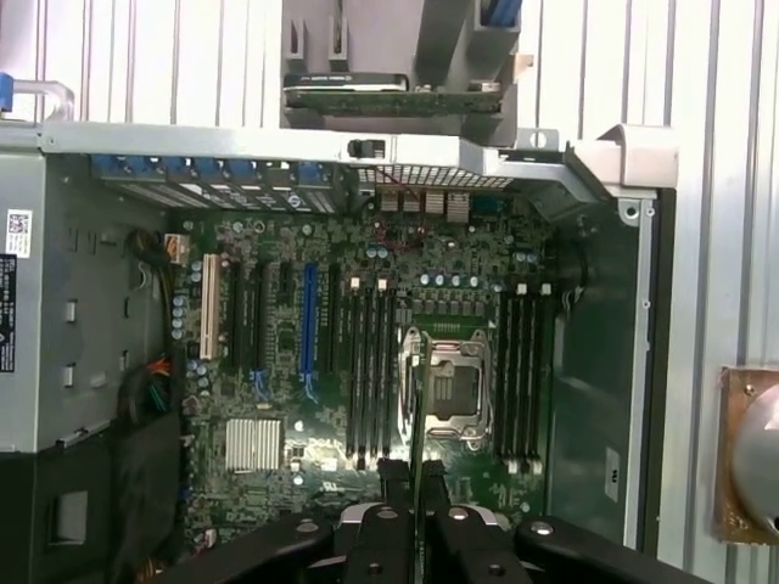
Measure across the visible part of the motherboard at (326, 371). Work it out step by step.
Physical span ≈ 30.7 cm
Edges: (187, 380), (548, 359)
Span in pixels = √((548 - 187)² + (380 - 359)²) = 362 px
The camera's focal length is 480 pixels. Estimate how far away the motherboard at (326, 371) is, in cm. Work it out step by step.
Depth = focal length × physical span / span in pixels = 480 × 30.7 / 362 = 40.7 cm
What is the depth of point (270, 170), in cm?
29.5
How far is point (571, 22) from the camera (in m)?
0.424
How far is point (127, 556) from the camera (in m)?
0.310
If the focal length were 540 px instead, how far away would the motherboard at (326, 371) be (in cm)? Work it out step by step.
Depth = focal length × physical span / span in pixels = 540 × 30.7 / 362 = 45.8 cm
